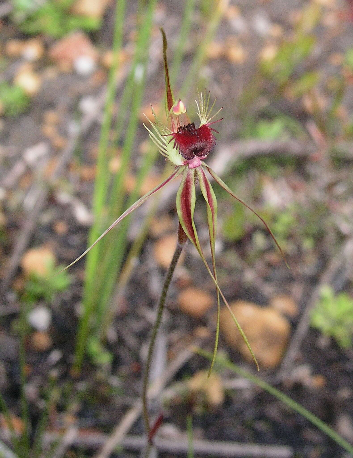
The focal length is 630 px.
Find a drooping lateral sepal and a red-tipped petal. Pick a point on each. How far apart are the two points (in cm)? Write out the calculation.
Drooping lateral sepal: pixel (212, 240), depth ≈ 18.8 cm
Red-tipped petal: pixel (191, 233), depth ≈ 18.9 cm
Gap in the image plane ≈ 0.7 cm
Depth gap = 18.9 - 18.8 = 0.1 cm
Total distance = √(gap in the image plane² + depth gap²) = √(0.7² + 0.1²) = 0.7 cm
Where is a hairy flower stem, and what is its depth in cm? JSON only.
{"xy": [158, 322], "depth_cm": 21.5}
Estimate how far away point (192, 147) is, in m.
0.201
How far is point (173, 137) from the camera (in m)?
0.204
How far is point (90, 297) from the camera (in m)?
0.319
